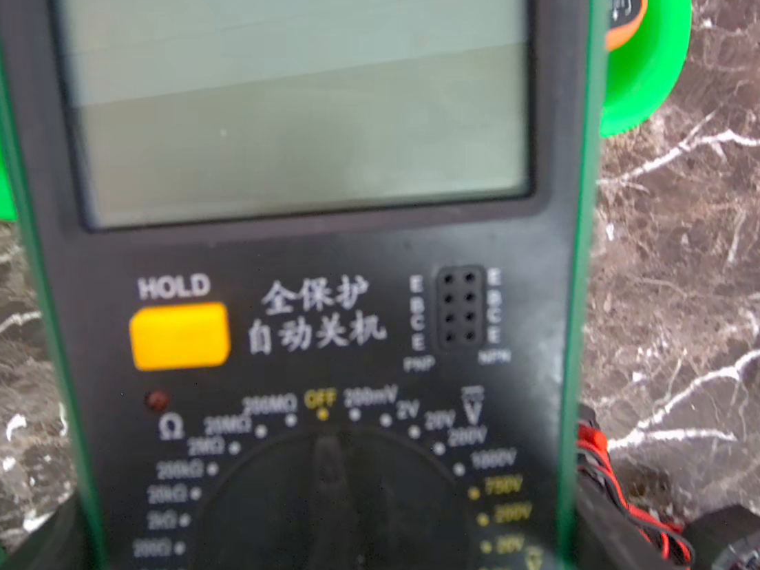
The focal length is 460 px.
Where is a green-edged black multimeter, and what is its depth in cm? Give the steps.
Location: (294, 12)
Opposite edges: (22, 228), (588, 228)
Span in the image = 588 - 22 = 566 px
Actual span ≈ 7.1 cm
Depth = focal length × actual span / span in the image = 460 × 7.1 / 566 = 5.8 cm
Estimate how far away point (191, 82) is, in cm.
5.7
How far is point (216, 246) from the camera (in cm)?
5.7
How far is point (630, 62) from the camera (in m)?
0.240
